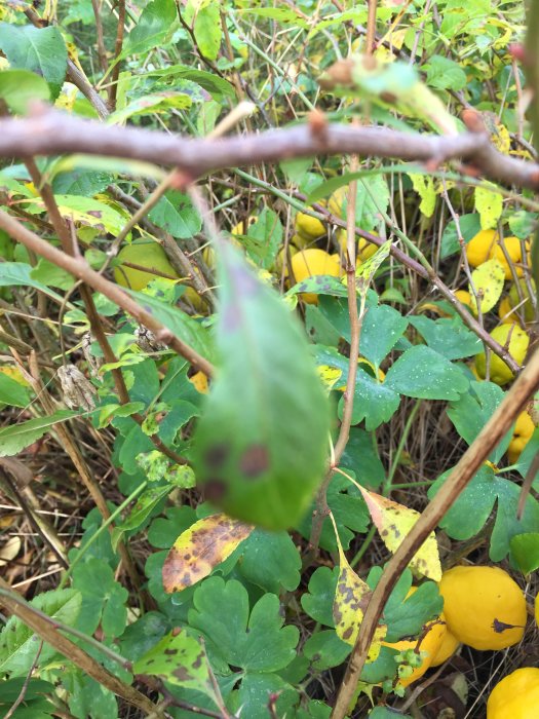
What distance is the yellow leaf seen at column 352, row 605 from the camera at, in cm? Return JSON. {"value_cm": 40.2}
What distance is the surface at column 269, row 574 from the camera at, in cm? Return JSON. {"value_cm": 44.8}
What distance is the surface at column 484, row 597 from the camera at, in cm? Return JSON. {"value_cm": 46.6}
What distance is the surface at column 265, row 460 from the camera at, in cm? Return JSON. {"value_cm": 24.3}
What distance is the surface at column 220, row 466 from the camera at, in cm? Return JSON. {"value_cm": 24.4}
